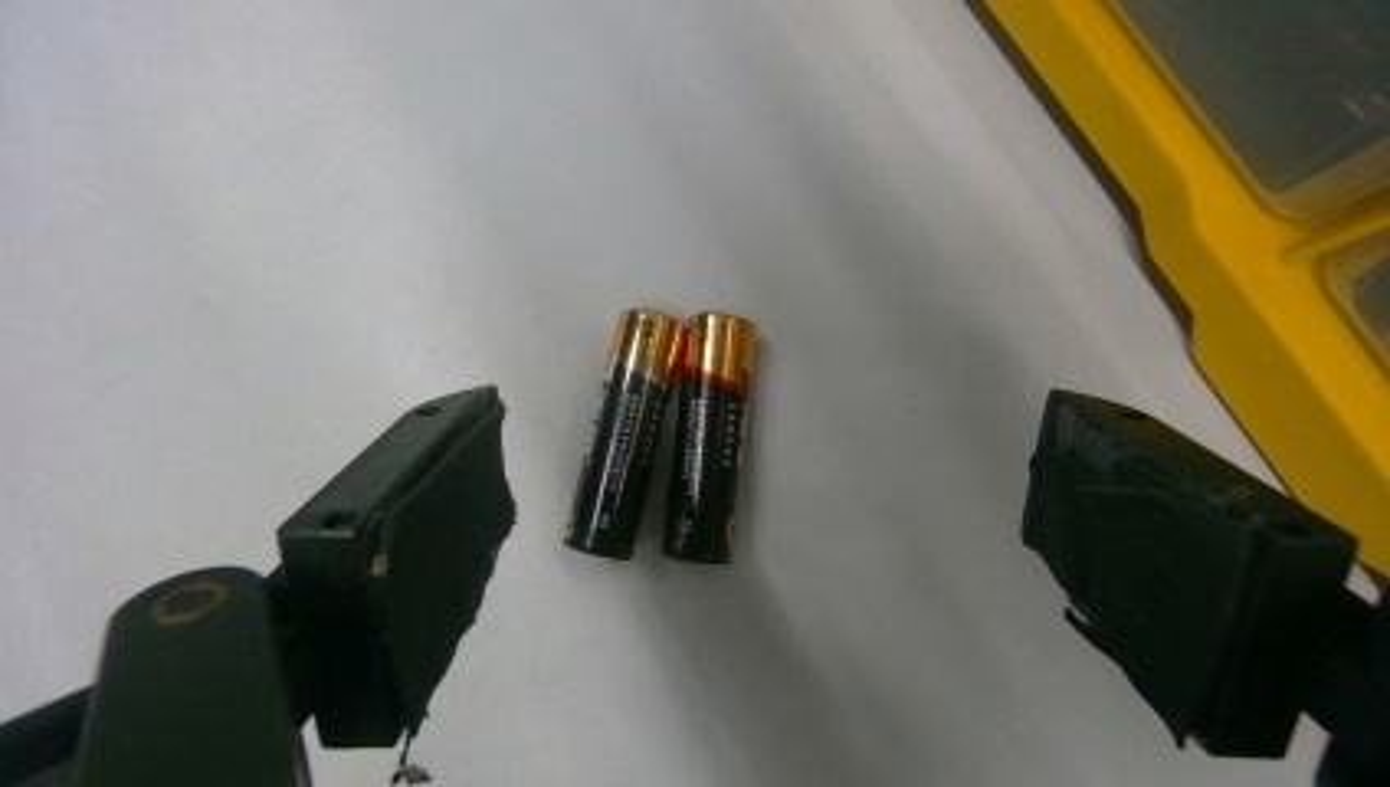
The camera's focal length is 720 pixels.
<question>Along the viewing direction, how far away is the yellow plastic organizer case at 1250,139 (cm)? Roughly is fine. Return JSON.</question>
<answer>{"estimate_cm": 13}</answer>
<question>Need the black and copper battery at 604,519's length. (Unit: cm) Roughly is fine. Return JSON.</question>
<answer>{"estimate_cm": 5}</answer>
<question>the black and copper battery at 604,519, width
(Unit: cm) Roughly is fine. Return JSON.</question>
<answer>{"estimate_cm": 1}</answer>
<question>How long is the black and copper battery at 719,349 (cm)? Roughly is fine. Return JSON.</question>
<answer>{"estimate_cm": 5}</answer>
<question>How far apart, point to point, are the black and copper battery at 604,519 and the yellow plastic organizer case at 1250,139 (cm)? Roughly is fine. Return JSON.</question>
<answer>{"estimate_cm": 14}</answer>
